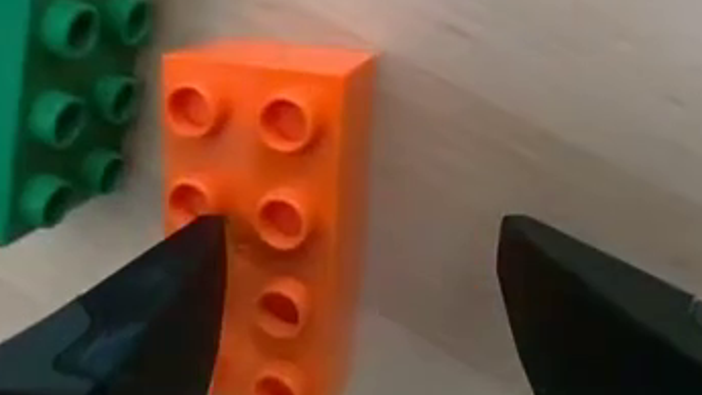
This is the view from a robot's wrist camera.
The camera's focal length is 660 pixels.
Operator: Distance of the long orange studded brick at (269,227) from the lens?
A) 4.0 in
B) 7.8 in
C) 14.9 in
Robot: A
Operator: How far away from the viewer does the green brick at (41,43) sit?
A) 3.9 in
B) 2.3 in
C) 1.4 in
Robot: A
Operator: How far away from the viewer does the surface at (230,261) sit?
A) 13.2 in
B) 4.2 in
C) 7.5 in
Robot: B
Operator: Tell me whether the surface at (485,389) is closer to the camera than the surface at (572,82).
A) No
B) Yes
Robot: A
Operator: What's the depth to the surface at (304,281)?
A) 4.2 in
B) 10.5 in
C) 6.6 in
D) 16.5 in
Robot: A
Operator: How far is the surface at (485,389) to the green brick at (41,43)?
A) 5.9 in
B) 1.8 in
C) 3.9 in
D) 2.6 in
Robot: C
Operator: Quick sanity check: the surface at (178,68) more than 9 in out from the camera?
A) Yes
B) No
Robot: B
